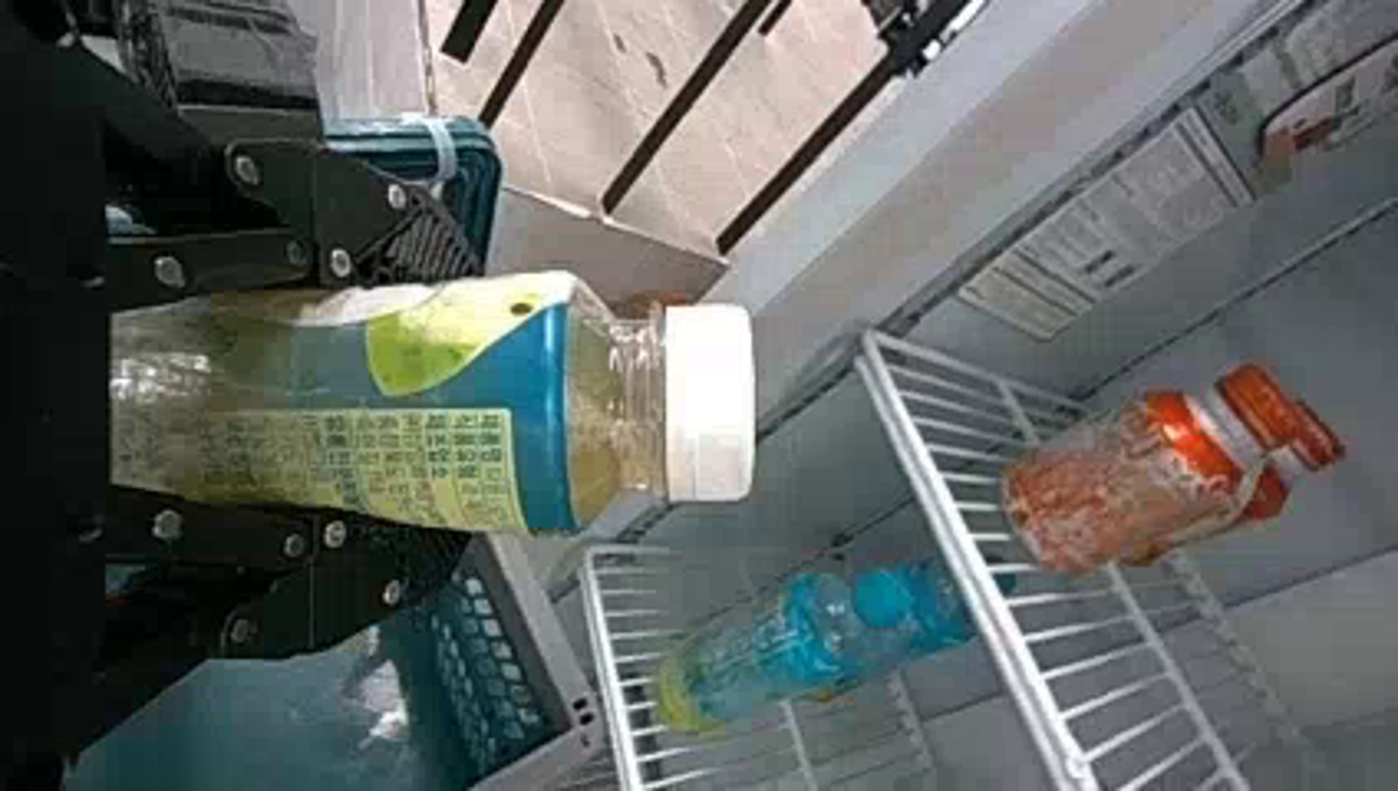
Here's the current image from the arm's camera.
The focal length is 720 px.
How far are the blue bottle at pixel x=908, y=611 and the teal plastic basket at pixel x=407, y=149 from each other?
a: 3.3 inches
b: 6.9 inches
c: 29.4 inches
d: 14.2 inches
d
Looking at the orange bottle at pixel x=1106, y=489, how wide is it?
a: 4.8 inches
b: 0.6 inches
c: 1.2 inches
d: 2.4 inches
d
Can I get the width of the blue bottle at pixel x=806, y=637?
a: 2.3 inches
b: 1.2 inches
a
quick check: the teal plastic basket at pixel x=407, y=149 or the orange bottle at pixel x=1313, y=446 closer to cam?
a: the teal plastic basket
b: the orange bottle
a
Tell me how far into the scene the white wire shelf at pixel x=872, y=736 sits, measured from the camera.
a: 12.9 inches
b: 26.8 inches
b
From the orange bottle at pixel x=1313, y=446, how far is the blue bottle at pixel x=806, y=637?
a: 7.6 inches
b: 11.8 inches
b
